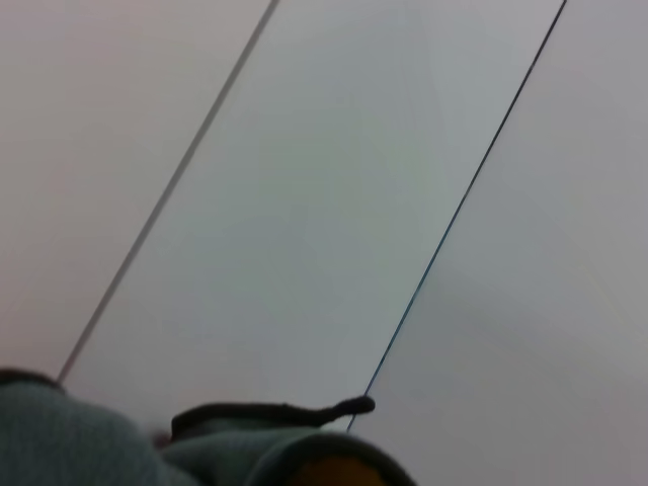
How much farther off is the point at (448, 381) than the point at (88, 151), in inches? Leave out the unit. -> 12.9
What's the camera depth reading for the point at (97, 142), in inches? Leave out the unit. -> 10.2
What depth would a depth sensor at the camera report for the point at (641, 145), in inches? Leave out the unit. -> 23.3
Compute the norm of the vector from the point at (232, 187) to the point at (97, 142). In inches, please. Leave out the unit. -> 3.2
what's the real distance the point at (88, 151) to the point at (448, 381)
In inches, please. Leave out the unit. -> 16.8
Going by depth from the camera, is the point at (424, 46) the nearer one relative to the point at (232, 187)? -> No.
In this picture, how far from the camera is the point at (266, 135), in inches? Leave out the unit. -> 13.0
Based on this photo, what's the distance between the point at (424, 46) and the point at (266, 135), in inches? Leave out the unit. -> 6.2
